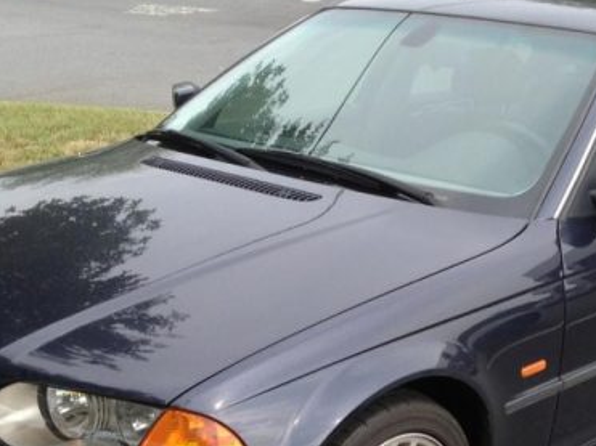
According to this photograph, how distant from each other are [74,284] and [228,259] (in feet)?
1.36

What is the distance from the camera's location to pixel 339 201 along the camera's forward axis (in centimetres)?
385

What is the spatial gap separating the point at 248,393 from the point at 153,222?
2.99 feet

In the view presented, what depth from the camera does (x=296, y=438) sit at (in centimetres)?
298

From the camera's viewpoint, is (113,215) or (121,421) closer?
(121,421)

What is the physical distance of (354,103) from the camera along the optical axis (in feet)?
14.2

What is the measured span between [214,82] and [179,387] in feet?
7.37

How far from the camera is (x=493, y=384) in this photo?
3.49 meters

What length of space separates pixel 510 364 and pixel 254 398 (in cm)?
90

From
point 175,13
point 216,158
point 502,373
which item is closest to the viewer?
point 502,373

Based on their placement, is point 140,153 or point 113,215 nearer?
point 113,215

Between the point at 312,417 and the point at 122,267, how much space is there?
28.9 inches

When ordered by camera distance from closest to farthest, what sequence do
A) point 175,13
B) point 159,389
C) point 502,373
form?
1. point 159,389
2. point 502,373
3. point 175,13

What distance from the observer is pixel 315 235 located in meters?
3.61

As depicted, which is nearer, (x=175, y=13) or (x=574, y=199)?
(x=574, y=199)

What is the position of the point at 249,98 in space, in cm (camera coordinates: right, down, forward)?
(-17, -45, 464)

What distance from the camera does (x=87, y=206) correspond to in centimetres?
390

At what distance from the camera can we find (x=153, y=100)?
12956mm

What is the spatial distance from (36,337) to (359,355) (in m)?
0.78

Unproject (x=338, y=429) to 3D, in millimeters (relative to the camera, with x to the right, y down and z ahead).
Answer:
(97, 504, 3082)

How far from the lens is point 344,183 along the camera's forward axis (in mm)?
3985

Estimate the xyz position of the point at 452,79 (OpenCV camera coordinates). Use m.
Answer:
(0.52, -0.48, 4.26)

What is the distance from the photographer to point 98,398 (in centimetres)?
297
